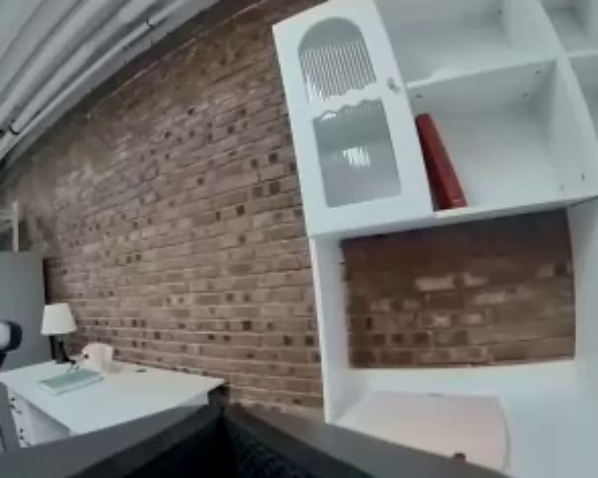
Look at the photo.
(1) What's the camera-distance offset of pixel column 19, row 157 beyond pixel column 269, row 332?
Solution: About 92.4 centimeters further away.
(2) What is the depth value of pixel column 289, row 271?
Solution: About 114.6 centimeters.
(3) pixel column 476, row 356 vs pixel column 375, row 27, which is further away
Solution: The farther one is pixel column 476, row 356.
(4) Depth of pixel column 60, row 159 from the viewer?
Solution: Roughly 177.8 centimeters from the viewpoint.
(5) i need the depth for pixel column 196, row 397
Solution: Close to 103.8 centimeters.
(6) need distance pixel column 375, row 27 to pixel column 60, row 159
Solution: roughly 217.9 centimeters
(7) Estimate how far pixel column 19, row 157 lies from pixel column 476, row 356 in the physical scene.
Solution: About 352.8 centimeters.
